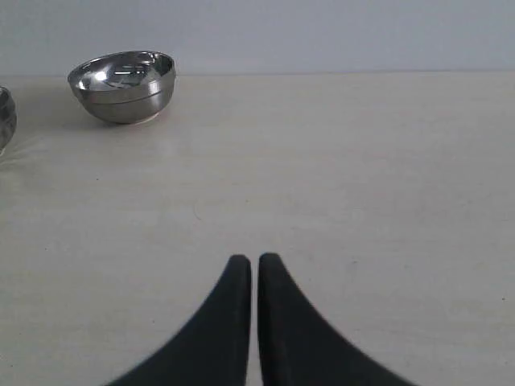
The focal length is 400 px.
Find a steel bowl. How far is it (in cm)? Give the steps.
Location: (121, 96)
Edge pixels: (75, 95), (174, 80)
Apparent size = √((174 - 75)² + (95 - 80)²) = 100 px
True size ≈ 12.3 cm
Distance = focal length · true size / apparent size = 400 · 12.3 / 100 = 49.2 cm
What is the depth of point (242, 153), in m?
0.476
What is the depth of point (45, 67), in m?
0.694
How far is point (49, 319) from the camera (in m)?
0.304
